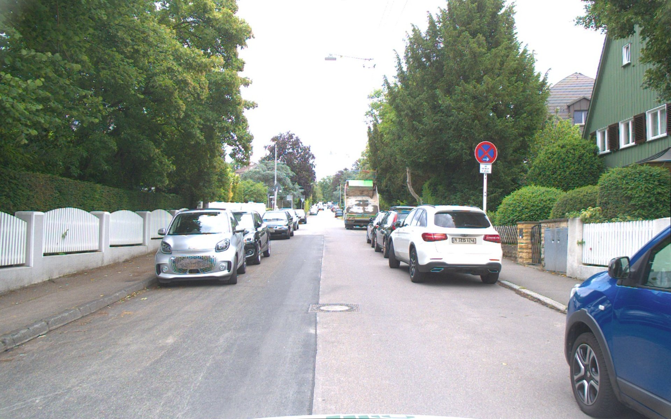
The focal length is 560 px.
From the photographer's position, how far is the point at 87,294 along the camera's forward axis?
10040mm

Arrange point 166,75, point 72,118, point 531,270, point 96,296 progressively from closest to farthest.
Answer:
point 96,296
point 72,118
point 531,270
point 166,75

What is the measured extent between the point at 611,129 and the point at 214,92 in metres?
15.7

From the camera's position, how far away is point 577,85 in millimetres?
40693

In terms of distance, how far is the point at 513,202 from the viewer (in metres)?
19.3

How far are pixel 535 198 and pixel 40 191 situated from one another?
1458 cm

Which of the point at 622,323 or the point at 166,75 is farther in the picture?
the point at 166,75

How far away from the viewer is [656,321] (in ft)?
11.8

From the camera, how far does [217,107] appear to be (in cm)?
1901

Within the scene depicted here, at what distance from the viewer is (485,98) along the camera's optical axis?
954 inches

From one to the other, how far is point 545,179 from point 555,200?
448cm

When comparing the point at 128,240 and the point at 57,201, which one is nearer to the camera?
the point at 57,201

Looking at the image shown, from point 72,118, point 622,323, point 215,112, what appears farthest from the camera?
point 215,112

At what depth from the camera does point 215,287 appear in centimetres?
1159

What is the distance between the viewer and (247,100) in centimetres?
2114

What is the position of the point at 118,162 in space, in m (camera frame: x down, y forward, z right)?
(-1.49, 20.32, -8.00)

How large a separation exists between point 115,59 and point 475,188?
1869cm

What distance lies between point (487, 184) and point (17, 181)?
19751 millimetres

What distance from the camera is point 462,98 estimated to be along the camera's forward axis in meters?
24.6

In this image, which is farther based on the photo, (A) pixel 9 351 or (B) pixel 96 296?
(B) pixel 96 296

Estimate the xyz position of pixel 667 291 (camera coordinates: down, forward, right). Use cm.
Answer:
(52, 359, 208)

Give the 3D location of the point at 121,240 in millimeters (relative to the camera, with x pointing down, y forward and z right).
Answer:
(912, 15830, -6167)

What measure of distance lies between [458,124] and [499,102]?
2.35 m
